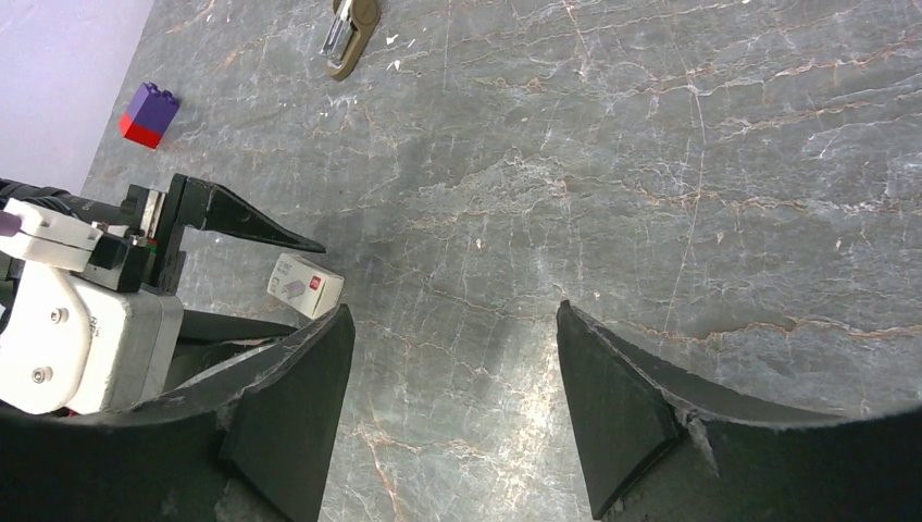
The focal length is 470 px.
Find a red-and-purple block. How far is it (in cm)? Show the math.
Pixel: (151, 109)
Edge pixels: (134, 140), (163, 90)
Apparent span = √((163 - 134)² + (140 - 90)²) = 58 px
Real span ≈ 6.3 cm
Distance from the camera = focal length · real span / apparent span = 470 · 6.3 / 58 = 51.1 cm
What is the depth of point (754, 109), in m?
0.201
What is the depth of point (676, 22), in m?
0.228
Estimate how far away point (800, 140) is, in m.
0.189
